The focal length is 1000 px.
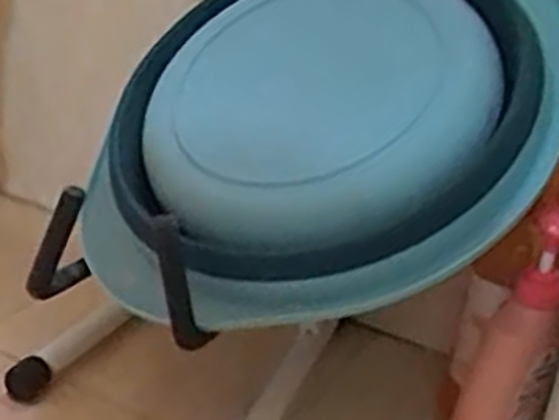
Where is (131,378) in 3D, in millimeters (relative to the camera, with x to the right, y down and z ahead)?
(-135, 154, 899)

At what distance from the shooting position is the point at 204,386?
3.006 ft

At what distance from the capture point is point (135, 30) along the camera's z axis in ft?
3.489

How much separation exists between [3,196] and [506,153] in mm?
745

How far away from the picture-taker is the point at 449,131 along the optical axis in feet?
2.452

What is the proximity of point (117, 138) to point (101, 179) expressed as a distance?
1.50 inches

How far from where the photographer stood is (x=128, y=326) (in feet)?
3.254

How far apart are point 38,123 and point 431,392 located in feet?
1.843

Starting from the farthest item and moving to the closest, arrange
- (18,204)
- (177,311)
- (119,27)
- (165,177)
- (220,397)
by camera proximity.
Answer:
(18,204), (119,27), (220,397), (165,177), (177,311)

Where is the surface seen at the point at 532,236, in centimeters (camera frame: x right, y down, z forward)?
(20.1, 2.1, 80.5)

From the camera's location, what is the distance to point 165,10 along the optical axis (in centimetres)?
102.8

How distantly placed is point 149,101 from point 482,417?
1.224 ft

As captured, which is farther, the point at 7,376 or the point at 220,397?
the point at 220,397

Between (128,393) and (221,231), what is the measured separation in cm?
21.6

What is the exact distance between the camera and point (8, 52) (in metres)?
1.164

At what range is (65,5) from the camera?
1.107 metres

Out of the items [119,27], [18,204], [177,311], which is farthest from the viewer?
[18,204]

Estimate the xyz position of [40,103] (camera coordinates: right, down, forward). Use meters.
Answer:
(-0.280, -0.125, 1.159)

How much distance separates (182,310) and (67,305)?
0.338 m

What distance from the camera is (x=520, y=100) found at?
710 millimetres

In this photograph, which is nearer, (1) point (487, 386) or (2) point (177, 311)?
(2) point (177, 311)

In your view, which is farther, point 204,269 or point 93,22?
point 93,22

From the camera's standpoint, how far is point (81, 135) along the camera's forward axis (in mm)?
1145
